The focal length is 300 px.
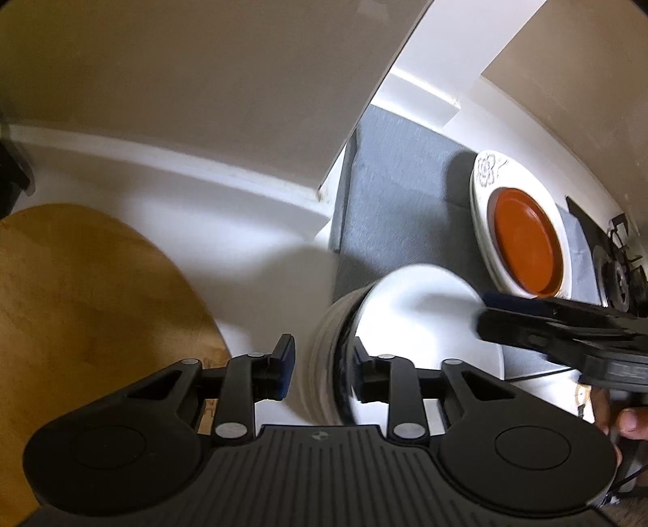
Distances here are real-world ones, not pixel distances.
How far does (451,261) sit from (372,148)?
0.142 m

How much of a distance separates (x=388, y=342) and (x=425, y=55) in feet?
1.042

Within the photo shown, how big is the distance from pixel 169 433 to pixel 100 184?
0.239 m

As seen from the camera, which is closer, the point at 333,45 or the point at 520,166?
the point at 333,45

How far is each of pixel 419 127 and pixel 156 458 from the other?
15.41 inches

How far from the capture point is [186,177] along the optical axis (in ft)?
0.623

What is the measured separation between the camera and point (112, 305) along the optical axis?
0.578 ft

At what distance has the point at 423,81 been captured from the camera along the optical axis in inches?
12.02

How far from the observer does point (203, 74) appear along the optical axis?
0.119 m

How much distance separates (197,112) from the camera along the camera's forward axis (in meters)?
0.146

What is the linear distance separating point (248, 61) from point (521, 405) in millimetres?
164

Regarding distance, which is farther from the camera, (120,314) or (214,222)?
(214,222)

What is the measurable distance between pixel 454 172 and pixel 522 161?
0.761 feet

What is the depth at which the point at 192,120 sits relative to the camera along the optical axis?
0.499ft

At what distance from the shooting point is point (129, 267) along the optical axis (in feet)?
0.613

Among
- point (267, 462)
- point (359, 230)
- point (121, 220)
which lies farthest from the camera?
point (359, 230)

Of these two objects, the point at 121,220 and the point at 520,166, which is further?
the point at 520,166

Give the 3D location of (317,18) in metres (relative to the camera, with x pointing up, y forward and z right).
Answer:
(0.099, 0.088, -0.001)

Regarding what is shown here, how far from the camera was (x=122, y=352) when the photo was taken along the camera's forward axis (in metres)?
0.170

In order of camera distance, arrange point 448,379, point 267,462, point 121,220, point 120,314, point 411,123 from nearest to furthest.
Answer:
1. point 267,462
2. point 448,379
3. point 120,314
4. point 121,220
5. point 411,123

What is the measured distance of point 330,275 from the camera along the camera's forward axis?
0.247m

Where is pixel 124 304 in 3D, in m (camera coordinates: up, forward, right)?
(-0.022, 0.179, -0.136)

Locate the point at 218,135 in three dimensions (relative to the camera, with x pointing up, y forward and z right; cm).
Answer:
(8.3, 16.4, -6.2)
